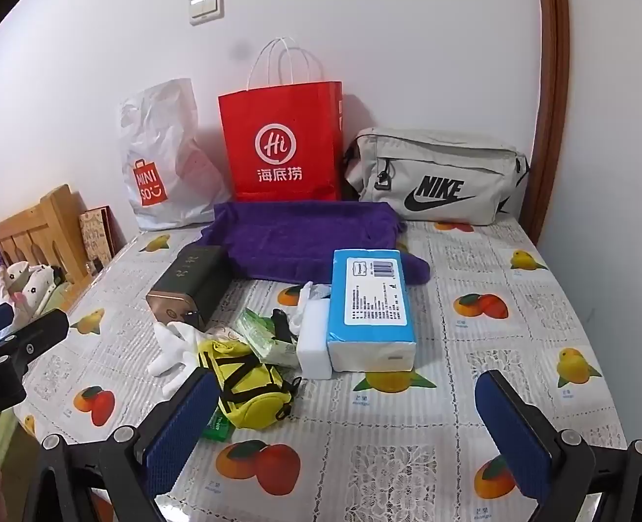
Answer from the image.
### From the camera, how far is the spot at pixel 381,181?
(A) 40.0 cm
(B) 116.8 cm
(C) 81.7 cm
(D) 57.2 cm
D

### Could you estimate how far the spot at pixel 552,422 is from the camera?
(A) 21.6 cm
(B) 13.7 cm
A

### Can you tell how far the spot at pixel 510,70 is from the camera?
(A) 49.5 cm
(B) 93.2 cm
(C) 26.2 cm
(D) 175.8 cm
A

